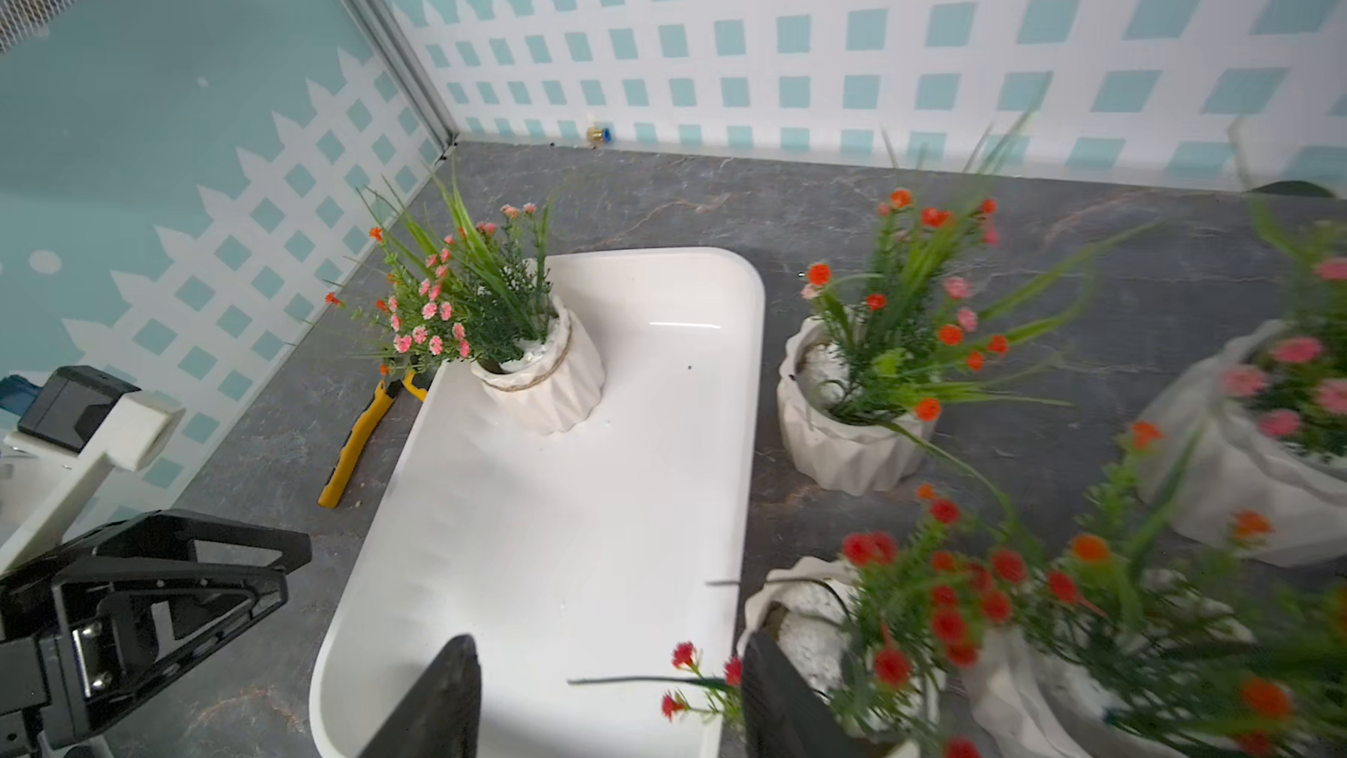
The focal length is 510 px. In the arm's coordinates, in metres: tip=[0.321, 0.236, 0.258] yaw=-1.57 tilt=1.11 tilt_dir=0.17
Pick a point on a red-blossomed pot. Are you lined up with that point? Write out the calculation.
Red-blossomed pot: pixel (853, 459)
Going straight down, the gripper lands at: (752, 743)
Offset right in the image ≈ 0.080 m
Offset up in the image ≈ 0.125 m
Image right, in the arm's axes = (cos(yaw), sin(yaw)) = (cos(-1.57), sin(-1.57)) = (0.001, -1.000)
Image up, in the arm's axes = (-sin(yaw), cos(yaw)) = (1.000, 0.001)
Move = offset right · image right + offset up · image up = 0.080 · (0.001, -1.000) + 0.125 · (1.000, 0.001) = (0.125, -0.080) m
Target = tip + move = (0.321, 0.236) + (0.125, -0.080) = (0.446, 0.156) m
Length of the move = √(0.125² + (-0.080)²) = 0.148 m
Lined up (within 0.02 m)? 0.148 ≥ 0.02, so no
